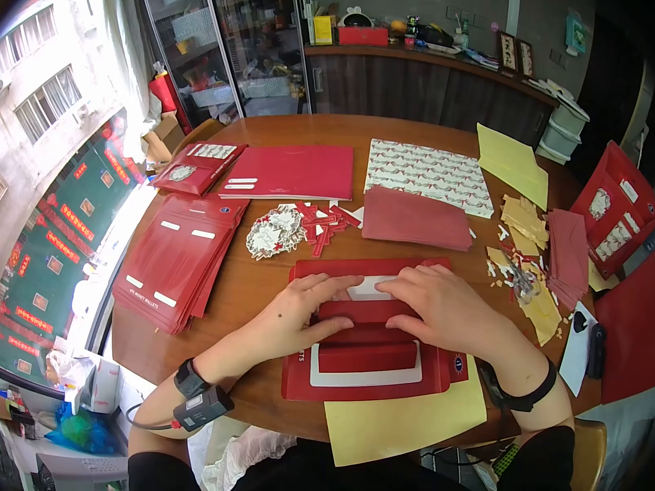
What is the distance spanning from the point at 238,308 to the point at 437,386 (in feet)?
0.994

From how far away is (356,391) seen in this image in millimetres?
276

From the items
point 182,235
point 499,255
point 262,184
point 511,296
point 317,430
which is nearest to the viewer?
point 317,430

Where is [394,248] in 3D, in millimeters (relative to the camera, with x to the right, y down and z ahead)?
(107, 4, 391)

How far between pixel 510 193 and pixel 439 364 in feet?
1.365

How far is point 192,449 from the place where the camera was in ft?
2.366

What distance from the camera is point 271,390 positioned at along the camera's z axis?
0.283 m

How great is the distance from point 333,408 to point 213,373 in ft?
0.504

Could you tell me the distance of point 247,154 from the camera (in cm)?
53.6

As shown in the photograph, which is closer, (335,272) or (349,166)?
(335,272)

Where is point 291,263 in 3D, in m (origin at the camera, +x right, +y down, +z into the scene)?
(-0.056, 0.027, 0.384)

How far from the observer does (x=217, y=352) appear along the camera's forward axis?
0.825 ft

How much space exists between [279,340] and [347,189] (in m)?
0.304

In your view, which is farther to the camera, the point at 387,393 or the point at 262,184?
the point at 262,184

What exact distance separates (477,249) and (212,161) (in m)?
0.588

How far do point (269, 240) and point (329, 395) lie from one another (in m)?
0.255

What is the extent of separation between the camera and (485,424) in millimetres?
226

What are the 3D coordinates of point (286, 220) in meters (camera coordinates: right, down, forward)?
(-0.070, -0.043, 0.428)

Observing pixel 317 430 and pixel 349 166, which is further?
pixel 349 166

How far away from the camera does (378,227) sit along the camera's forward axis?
1.304 feet

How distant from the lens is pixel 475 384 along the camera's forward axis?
0.263 m

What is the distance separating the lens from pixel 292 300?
10.72 inches

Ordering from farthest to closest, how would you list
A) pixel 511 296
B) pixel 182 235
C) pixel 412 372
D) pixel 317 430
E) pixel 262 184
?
pixel 262 184 → pixel 182 235 → pixel 511 296 → pixel 412 372 → pixel 317 430
